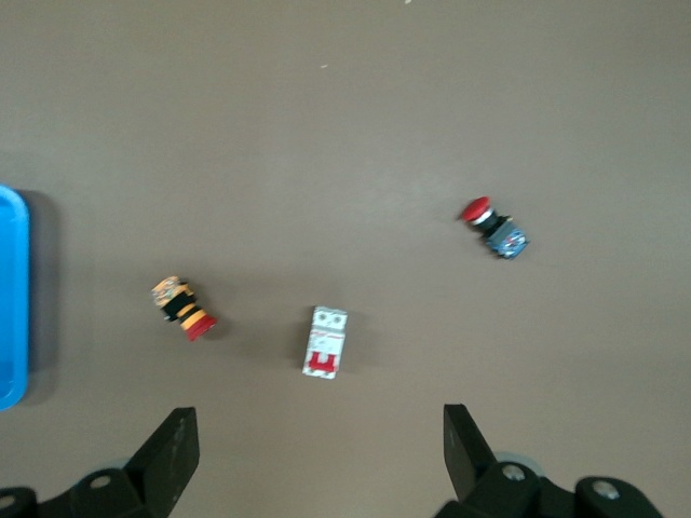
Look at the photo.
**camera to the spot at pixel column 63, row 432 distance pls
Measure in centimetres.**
51.8 centimetres

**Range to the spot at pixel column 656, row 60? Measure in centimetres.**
51.3 centimetres

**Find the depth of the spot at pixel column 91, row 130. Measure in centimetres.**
49.1 centimetres

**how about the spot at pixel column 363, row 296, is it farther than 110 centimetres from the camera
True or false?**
false

